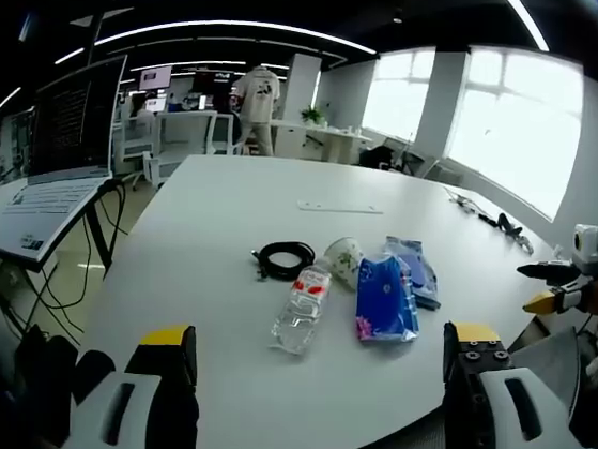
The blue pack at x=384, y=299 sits 0.314 m from the camera.
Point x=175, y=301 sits 0.297 m from the camera.
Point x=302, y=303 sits 0.279 m from the camera.
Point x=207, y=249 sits 0.422 m from the camera.
